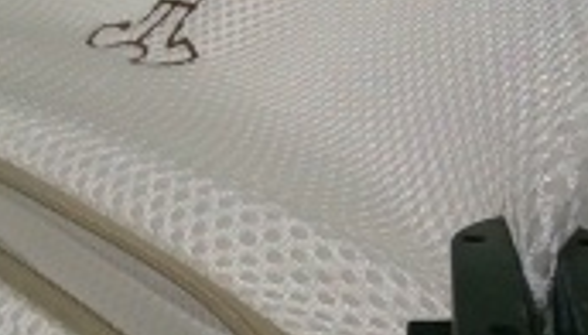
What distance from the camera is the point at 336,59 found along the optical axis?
0.205 meters

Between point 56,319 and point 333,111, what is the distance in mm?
81

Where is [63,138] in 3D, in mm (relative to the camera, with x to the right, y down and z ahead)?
(-45, -5, 164)

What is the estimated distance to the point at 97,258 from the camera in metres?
0.145

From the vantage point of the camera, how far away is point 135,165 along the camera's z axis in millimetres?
146

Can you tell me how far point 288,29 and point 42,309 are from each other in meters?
0.109

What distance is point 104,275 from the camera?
5.70 inches

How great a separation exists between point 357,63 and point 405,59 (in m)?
0.014

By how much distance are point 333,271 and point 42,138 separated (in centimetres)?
8.3

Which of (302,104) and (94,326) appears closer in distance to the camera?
(94,326)

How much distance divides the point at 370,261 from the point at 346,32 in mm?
116

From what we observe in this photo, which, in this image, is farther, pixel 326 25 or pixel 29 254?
pixel 326 25

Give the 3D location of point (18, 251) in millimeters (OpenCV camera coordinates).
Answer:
(-54, 17, 163)

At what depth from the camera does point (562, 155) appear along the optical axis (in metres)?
0.101

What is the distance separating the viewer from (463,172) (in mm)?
153

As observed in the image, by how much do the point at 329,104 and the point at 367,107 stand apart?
0.012 metres

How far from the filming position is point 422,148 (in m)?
0.167

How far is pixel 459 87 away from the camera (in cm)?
17.2

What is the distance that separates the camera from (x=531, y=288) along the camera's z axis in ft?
0.299

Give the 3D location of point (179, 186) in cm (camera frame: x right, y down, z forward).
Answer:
(-1.9, 0.4, 13.6)
